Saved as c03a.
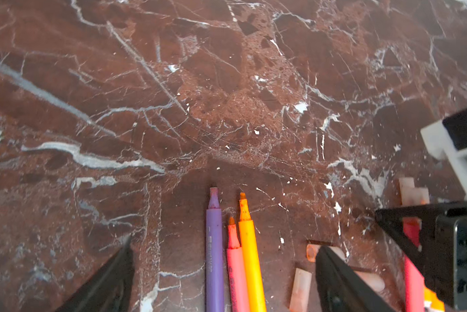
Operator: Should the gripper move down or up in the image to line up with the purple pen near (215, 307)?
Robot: down
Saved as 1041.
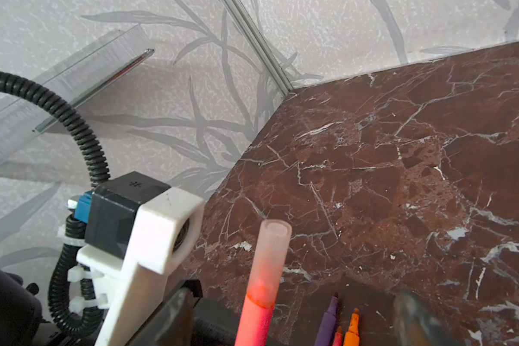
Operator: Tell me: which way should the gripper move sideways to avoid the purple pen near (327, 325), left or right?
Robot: left
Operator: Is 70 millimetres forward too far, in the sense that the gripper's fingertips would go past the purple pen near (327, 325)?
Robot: no
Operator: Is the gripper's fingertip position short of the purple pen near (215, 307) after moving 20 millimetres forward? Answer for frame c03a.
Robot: yes
